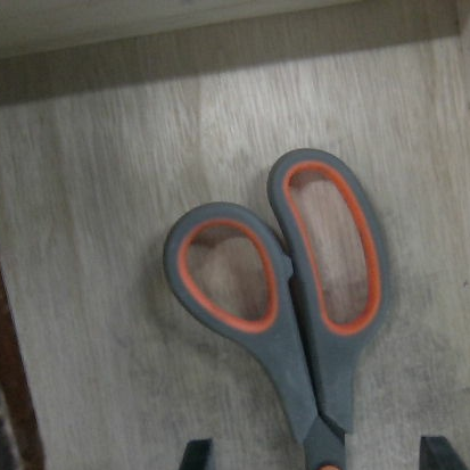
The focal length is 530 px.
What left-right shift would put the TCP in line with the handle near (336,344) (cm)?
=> Right 0.9 cm
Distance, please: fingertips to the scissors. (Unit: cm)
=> 4.5 cm
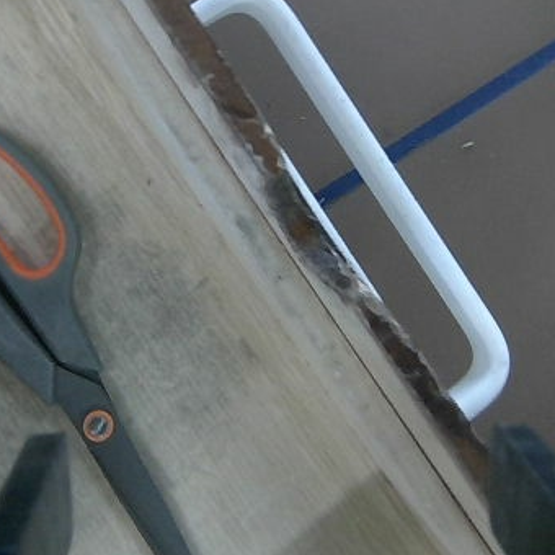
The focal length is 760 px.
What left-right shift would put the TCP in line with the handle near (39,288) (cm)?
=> Left 7.4 cm
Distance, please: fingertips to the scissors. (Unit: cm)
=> 13.0 cm
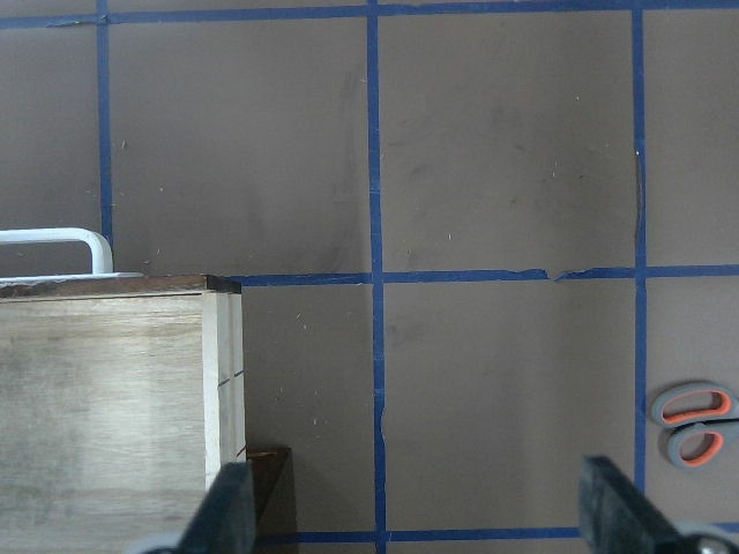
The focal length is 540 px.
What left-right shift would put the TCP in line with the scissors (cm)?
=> Right 29.7 cm
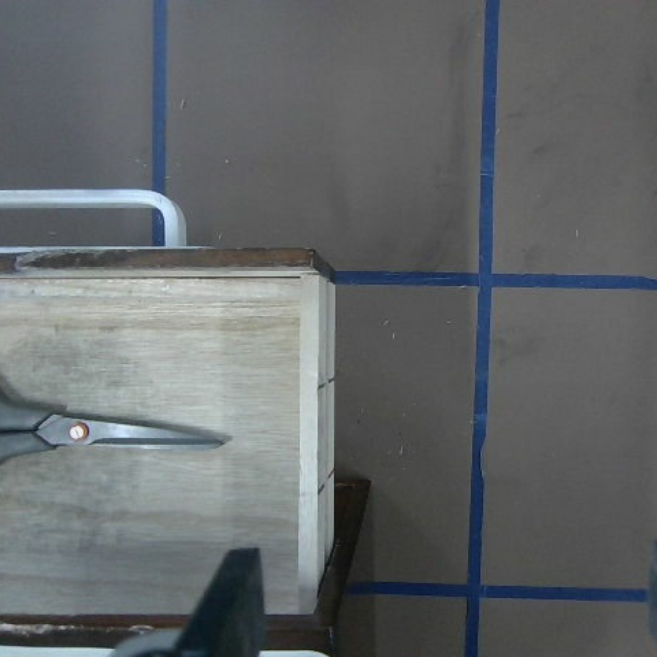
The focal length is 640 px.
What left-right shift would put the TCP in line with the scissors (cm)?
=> Left 23.7 cm
